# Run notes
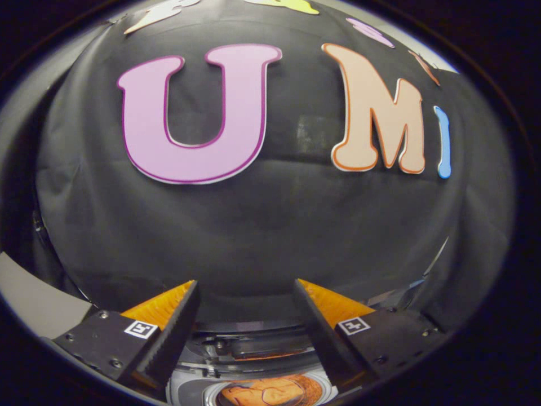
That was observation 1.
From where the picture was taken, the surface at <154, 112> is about 24.1 cm away.
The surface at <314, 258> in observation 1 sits 38.3 cm from the camera.
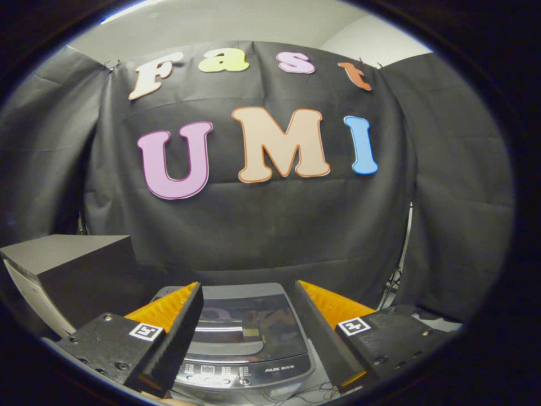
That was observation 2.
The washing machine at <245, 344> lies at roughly 25.2 cm from the camera.
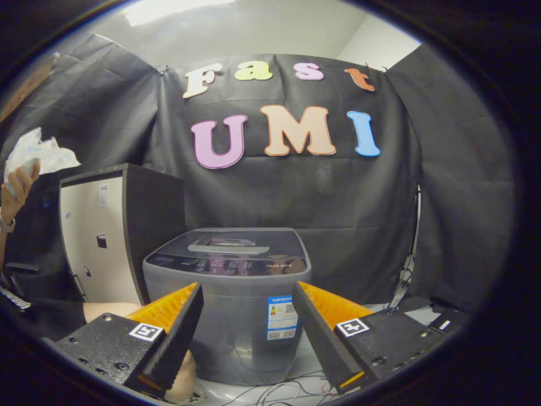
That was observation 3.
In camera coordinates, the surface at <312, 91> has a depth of 83.9 cm.
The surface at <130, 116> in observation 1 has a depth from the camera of 23.4 cm.
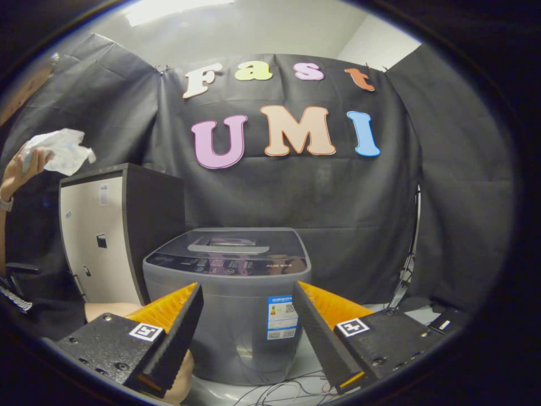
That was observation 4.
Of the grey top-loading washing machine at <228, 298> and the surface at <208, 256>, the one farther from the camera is the surface at <208, 256>.
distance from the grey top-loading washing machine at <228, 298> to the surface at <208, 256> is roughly 14.0 cm
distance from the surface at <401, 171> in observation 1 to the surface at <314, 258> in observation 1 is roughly 30.8 cm
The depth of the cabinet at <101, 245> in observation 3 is 29.8 cm.
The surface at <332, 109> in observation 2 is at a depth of 66.0 cm.
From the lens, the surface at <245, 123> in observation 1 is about 27.0 cm away.
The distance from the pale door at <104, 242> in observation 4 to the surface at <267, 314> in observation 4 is 42.1 cm.
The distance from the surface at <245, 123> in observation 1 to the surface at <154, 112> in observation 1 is 17.0 cm.
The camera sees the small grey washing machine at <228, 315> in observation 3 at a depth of 28.6 cm.
